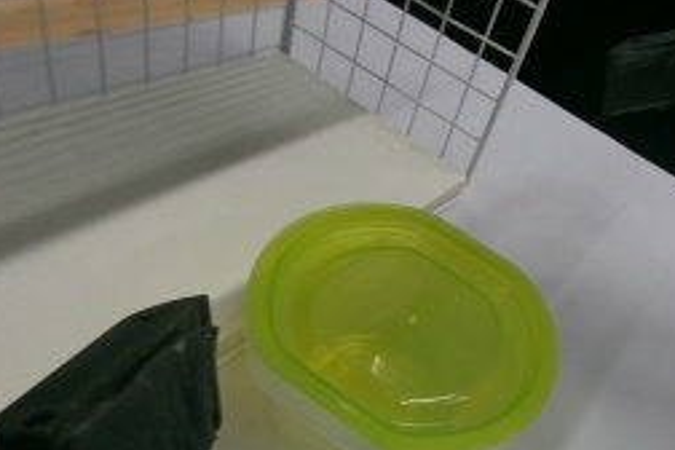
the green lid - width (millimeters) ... 102
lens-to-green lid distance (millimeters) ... 200
